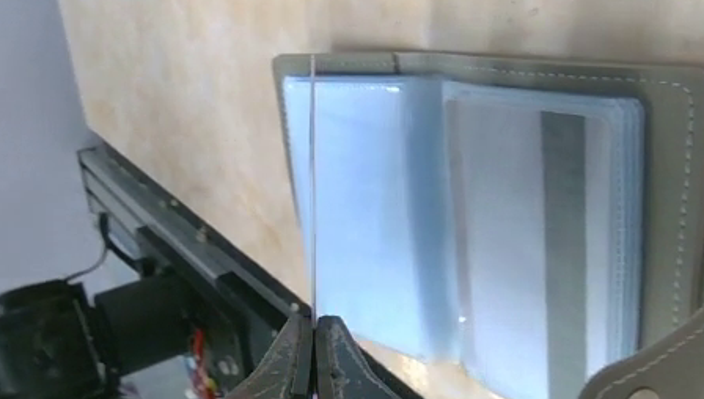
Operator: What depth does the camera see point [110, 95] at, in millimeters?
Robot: 548 millimeters
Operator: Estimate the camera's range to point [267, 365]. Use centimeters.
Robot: 10.6 centimeters
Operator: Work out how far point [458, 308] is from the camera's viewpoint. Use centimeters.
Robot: 21.3 centimeters
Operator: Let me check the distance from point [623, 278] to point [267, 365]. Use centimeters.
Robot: 9.2 centimeters
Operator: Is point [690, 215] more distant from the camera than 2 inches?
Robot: Yes
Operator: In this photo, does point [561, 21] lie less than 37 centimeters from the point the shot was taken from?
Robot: Yes
